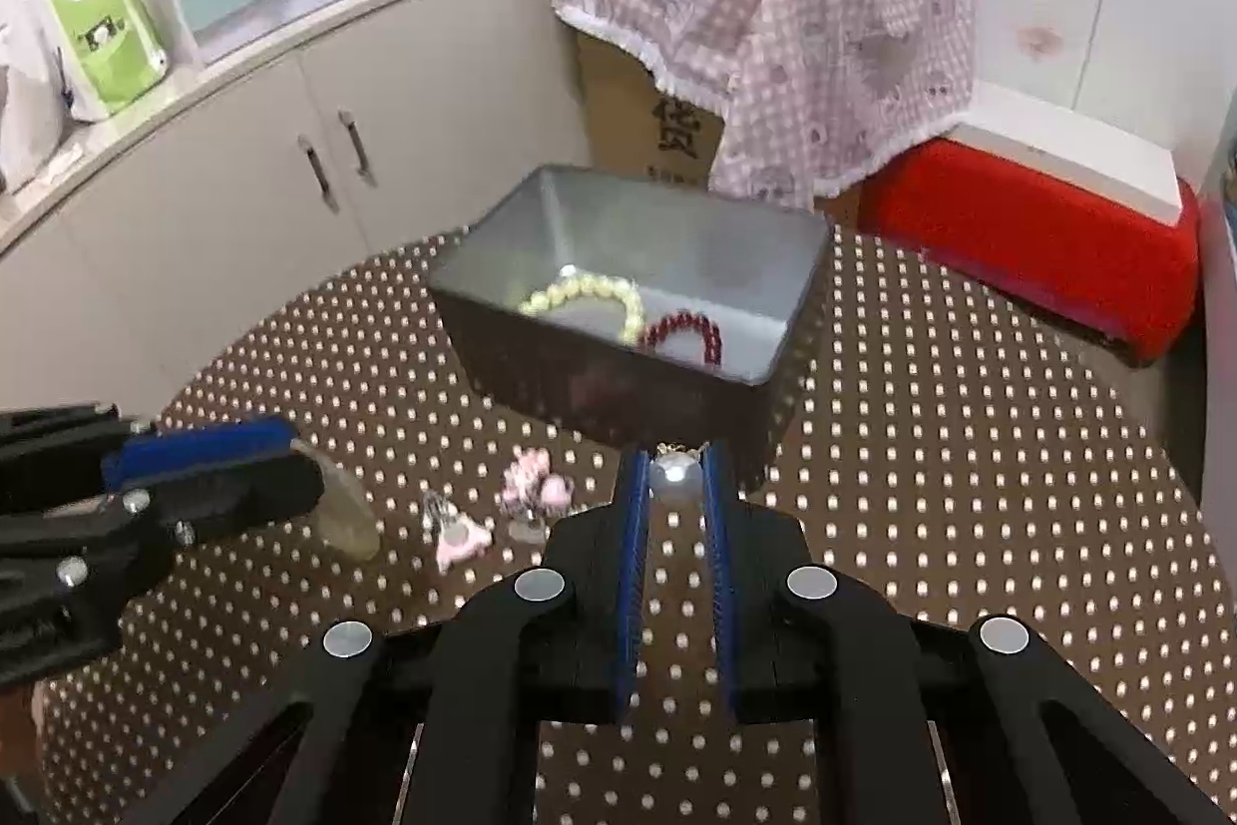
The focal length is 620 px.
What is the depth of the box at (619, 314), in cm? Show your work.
Real size ≈ 11.5 cm
Opposite edges: (582, 436), (659, 183)
Size in pixels = √((659 − 582)² + (436 − 183)²) = 264 px
Depth = focal length × real size ÷ size in pixels = 620 × 11.5 ÷ 264 = 27.0 cm
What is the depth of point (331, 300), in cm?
33.5
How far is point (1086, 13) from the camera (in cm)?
101.2
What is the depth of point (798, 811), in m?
0.144
